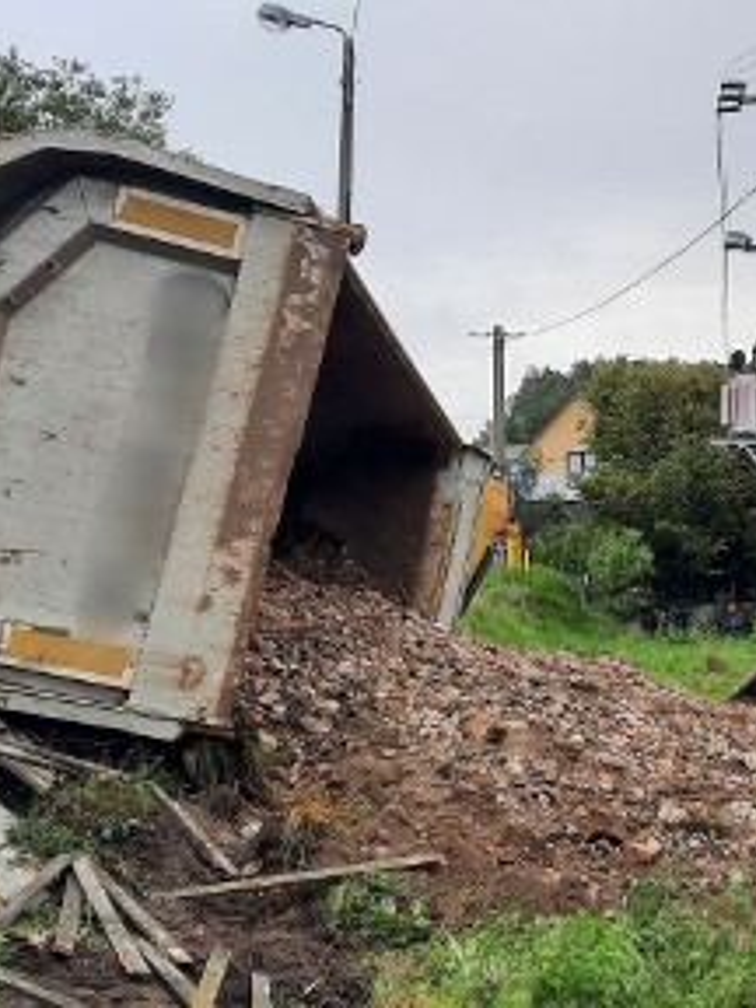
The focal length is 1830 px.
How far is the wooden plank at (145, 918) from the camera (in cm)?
509.8
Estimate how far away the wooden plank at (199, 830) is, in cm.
569.3
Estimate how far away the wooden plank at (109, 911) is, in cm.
504.7
